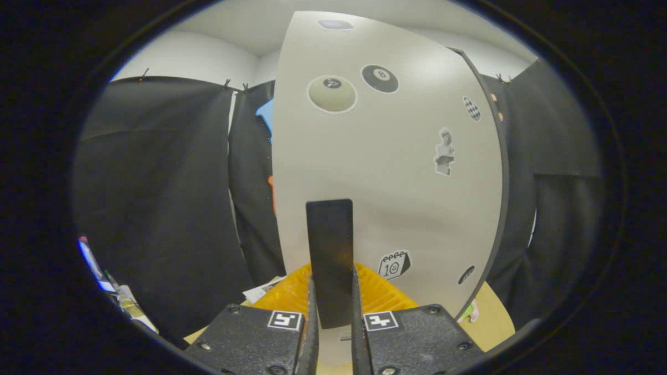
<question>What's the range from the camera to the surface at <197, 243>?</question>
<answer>approx. 87.7 centimeters</answer>
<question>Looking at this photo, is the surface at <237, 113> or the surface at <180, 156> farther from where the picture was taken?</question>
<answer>the surface at <237, 113></answer>
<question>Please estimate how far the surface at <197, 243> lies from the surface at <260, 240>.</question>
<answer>approx. 44.6 centimeters</answer>
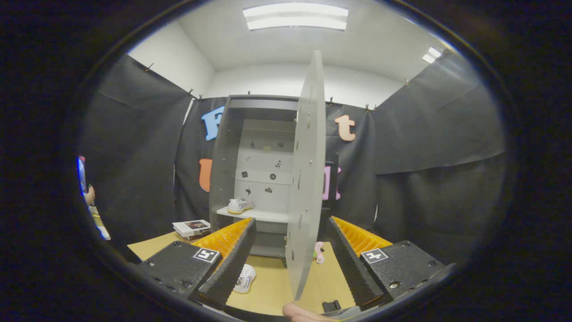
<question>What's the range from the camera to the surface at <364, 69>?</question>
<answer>approx. 146.8 centimeters</answer>
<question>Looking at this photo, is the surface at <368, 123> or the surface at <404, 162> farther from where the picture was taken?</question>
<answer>the surface at <368, 123></answer>
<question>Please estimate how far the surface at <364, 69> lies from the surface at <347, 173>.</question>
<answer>approx. 183.8 centimeters</answer>
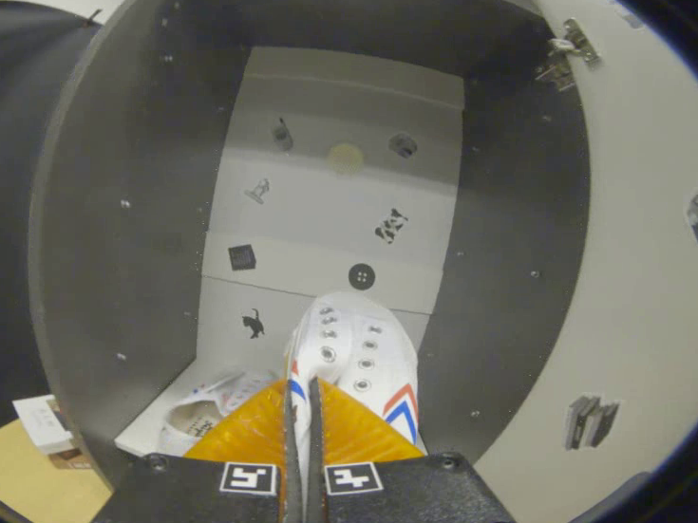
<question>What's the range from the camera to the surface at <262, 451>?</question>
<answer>approx. 7.9 centimeters</answer>
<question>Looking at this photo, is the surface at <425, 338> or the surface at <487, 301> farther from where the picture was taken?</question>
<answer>the surface at <425, 338></answer>
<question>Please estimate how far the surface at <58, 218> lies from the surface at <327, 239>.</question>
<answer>approx. 34.6 centimeters</answer>
